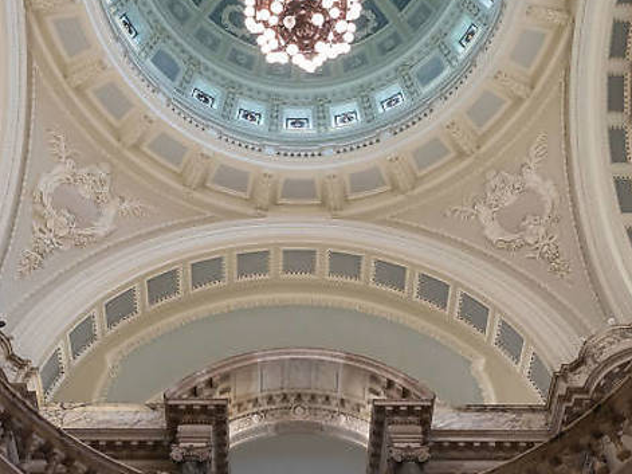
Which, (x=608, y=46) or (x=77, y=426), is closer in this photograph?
(x=77, y=426)

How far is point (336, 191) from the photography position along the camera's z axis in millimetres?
18665

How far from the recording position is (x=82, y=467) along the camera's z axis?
882 centimetres

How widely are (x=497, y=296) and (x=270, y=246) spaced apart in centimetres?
437

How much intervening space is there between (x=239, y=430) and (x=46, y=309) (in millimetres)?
4615

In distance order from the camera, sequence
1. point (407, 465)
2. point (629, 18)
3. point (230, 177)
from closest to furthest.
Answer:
point (407, 465), point (629, 18), point (230, 177)

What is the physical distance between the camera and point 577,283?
52.4 feet

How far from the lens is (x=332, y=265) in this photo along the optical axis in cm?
1852

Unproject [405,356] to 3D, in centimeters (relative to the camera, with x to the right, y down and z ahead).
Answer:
(162, 215, 1760)

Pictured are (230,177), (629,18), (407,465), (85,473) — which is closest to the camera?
(85,473)

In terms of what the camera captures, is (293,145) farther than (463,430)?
Yes

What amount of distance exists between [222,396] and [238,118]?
9422 millimetres

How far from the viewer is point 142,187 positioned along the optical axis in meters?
17.9

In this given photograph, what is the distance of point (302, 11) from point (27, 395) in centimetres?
897

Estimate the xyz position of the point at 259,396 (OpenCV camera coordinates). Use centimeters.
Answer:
(-75, 211, 1296)

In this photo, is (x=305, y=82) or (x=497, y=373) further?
(x=305, y=82)

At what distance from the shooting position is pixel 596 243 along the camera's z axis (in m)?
15.9

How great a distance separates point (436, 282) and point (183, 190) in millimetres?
5017

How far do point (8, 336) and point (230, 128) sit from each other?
7.64 meters

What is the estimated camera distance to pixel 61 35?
1681 centimetres

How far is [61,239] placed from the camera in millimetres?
16484

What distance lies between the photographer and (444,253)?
17.7 m

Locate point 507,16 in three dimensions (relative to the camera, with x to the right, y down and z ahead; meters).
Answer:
(3.43, -3.93, 17.11)
